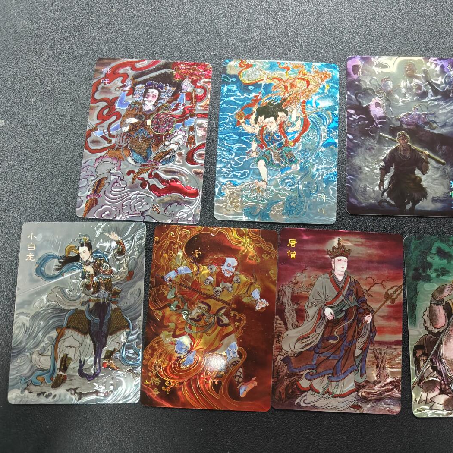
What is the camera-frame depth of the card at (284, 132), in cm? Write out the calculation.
Edges: (277, 60), (277, 222)
Physical span across the view ≈ 8.6 cm
Span in the image = 222 − 60 = 162 px
Focal length ≈ 420 px
Distance = focal length × physical span ÷ span in the image = 420 × 8.6 ÷ 162 = 22.3 cm
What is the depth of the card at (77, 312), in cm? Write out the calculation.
Edges: (77, 222), (77, 403)
Physical span across the view ≈ 8.9 cm
Span in the image = 403 − 222 = 181 px
Distance = focal length × physical span ÷ span in the image = 420 × 8.9 ÷ 181 = 20.7 cm
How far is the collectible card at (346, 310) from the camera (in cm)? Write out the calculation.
Edges: (336, 230), (336, 412)
Physical span across the view ≈ 9.1 cm
Span in the image = 412 − 230 = 182 px
Distance = focal length × physical span ÷ span in the image = 420 × 9.1 ÷ 182 = 21.0 cm
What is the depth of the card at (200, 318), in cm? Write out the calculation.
Edges: (209, 226), (209, 408)
Physical span across the view ≈ 9.1 cm
Span in the image = 408 − 226 = 182 px
Distance = focal length × physical span ÷ span in the image = 420 × 9.1 ÷ 182 = 21.0 cm
